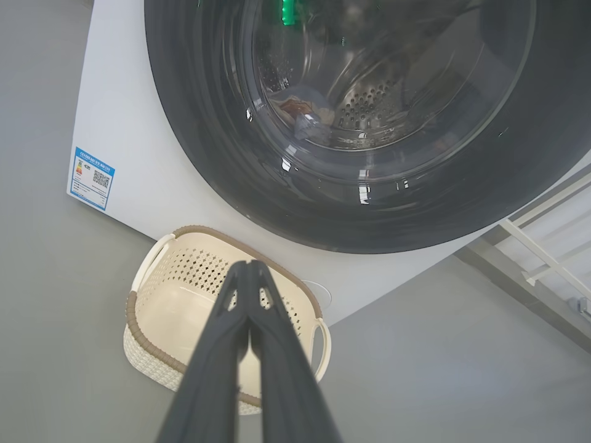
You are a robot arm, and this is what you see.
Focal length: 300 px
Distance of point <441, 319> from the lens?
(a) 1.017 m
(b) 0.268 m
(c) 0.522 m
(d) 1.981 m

(a)

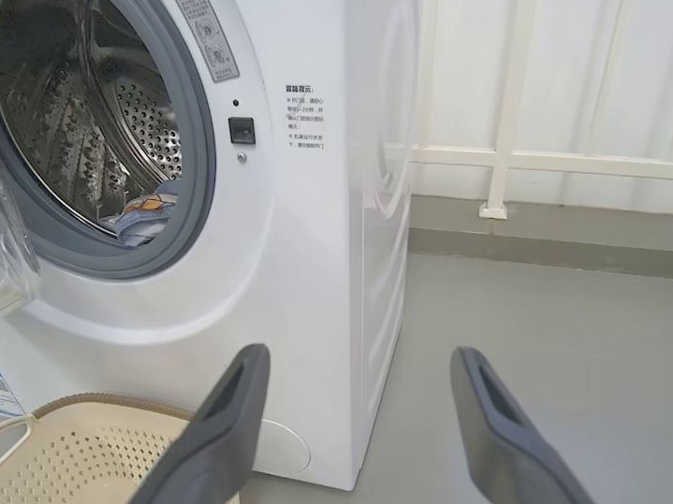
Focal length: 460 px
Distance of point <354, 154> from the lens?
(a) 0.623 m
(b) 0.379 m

(b)

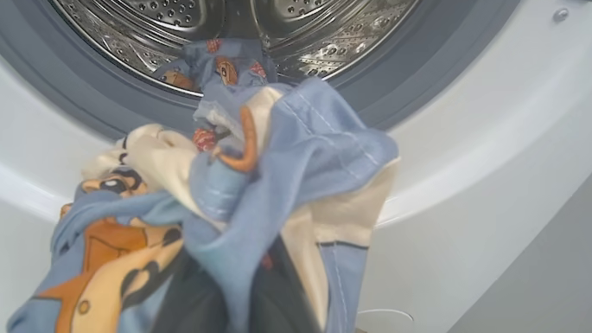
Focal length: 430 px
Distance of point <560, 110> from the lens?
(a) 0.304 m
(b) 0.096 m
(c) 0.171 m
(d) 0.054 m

(a)

